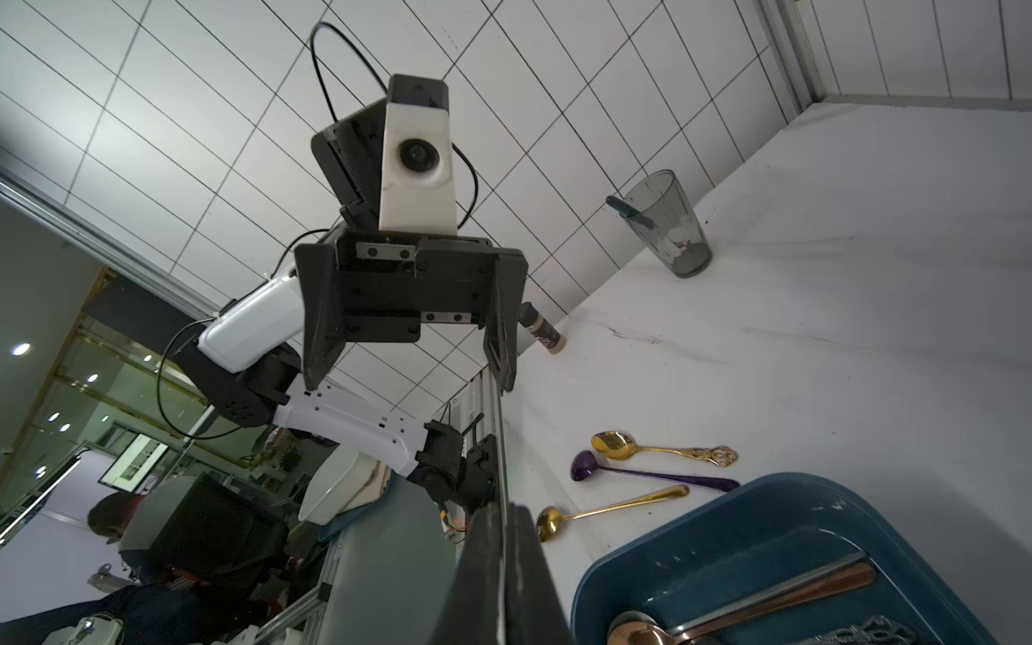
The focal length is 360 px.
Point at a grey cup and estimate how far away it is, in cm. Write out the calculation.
Location: (667, 223)
Opposite edges: (642, 240), (694, 213)
Size in the image = sqrt((694 - 642)**2 + (240 - 213)**2) = 59 px
Real size ~ 7.8 cm
Depth = focal length * real size / size in the image = 360 * 7.8 / 59 = 47.6 cm
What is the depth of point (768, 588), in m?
0.278
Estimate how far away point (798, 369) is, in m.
0.365
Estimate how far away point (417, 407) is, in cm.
88.7
